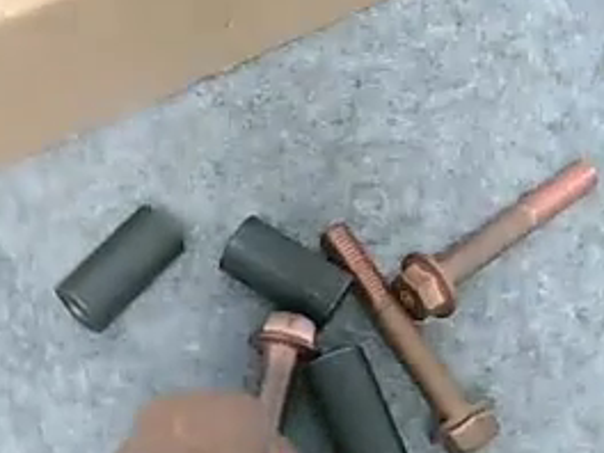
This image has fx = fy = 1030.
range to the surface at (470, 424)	27 centimeters.
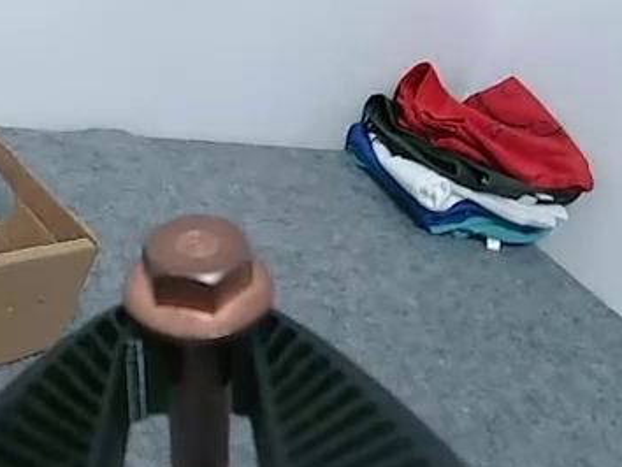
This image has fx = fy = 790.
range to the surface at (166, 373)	12 centimeters.
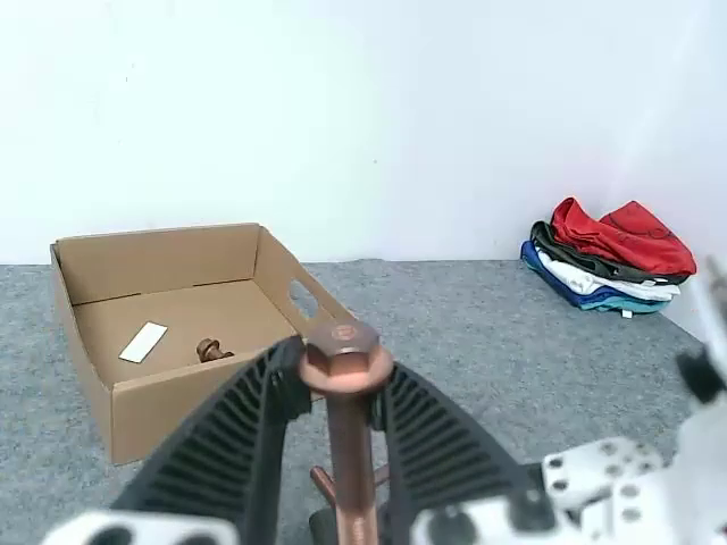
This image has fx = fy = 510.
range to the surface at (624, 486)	17 centimeters.
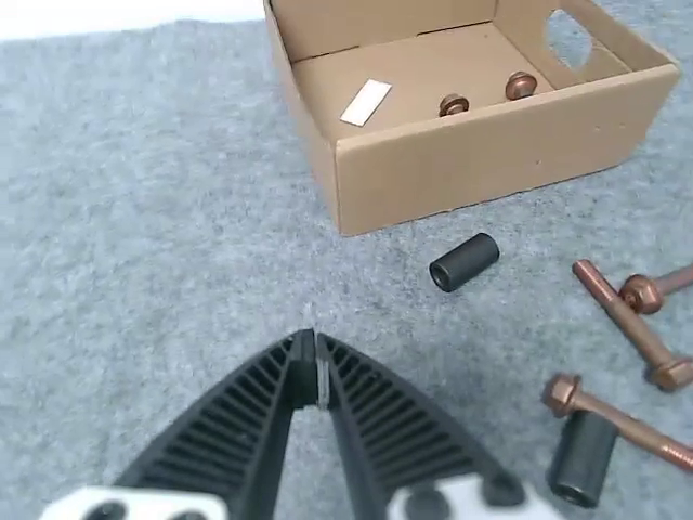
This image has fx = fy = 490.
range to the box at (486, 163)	26 centimeters.
